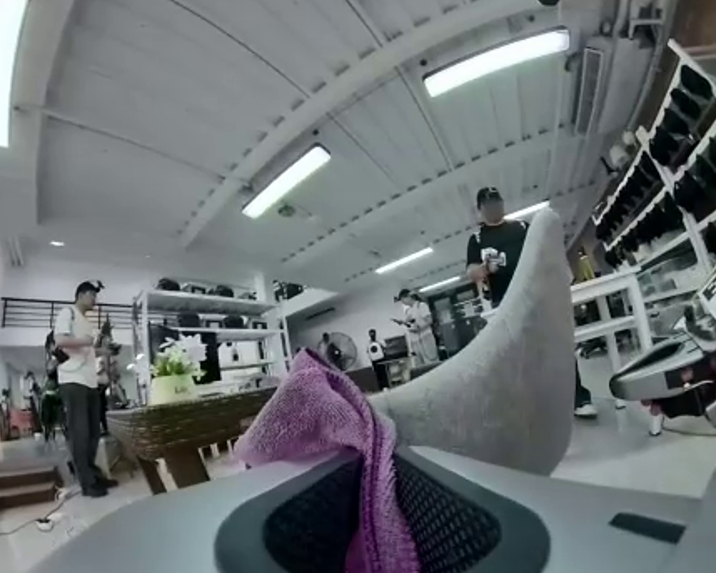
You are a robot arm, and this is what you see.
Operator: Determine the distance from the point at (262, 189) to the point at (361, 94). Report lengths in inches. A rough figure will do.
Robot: roughly 51 inches
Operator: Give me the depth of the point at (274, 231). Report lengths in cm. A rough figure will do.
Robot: roughly 380 centimetres
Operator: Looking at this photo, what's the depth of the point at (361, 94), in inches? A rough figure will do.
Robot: roughly 80 inches
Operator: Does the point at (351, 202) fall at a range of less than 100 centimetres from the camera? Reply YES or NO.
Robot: NO
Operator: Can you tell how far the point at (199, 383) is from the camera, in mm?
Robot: roughly 1827 millimetres
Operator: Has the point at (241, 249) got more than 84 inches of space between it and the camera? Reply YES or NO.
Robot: YES
